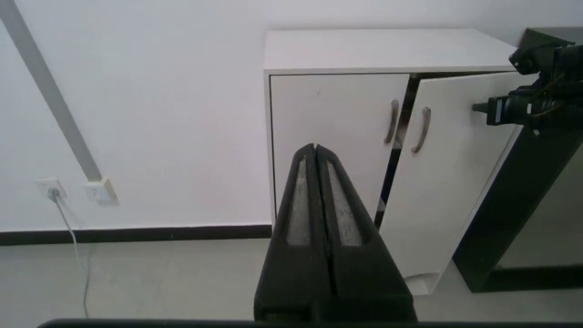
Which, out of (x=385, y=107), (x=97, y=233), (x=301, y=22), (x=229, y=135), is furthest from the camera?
(x=97, y=233)

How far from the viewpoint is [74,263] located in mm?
1079

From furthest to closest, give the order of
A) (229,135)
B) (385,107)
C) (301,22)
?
1. (229,135)
2. (301,22)
3. (385,107)

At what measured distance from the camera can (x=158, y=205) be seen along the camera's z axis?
41.28 inches

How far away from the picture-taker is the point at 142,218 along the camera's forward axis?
3.555 ft

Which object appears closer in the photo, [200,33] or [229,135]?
[200,33]

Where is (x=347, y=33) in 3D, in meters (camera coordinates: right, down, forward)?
(0.132, -0.306, 0.673)

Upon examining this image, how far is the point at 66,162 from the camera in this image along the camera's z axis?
917 mm

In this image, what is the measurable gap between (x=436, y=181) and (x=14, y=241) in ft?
4.85

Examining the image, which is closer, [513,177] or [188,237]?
[513,177]

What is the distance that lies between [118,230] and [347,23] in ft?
3.45

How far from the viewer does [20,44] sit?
0.69 m

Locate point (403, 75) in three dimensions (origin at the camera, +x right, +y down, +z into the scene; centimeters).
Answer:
(19.3, -15.7, 50.3)

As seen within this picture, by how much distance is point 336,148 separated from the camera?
58.3cm

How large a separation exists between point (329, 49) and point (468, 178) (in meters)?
0.42

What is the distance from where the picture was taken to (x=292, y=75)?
48.3cm

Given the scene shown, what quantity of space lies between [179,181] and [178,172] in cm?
4.0

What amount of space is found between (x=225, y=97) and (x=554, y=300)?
1251mm

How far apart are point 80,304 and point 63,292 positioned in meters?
0.09

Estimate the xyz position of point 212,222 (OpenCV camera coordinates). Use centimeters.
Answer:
(-28.9, 20.7, 111.6)

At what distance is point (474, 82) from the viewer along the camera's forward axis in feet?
1.70

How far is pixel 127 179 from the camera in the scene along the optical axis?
0.97 m

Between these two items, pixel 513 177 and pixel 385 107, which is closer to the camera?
pixel 385 107
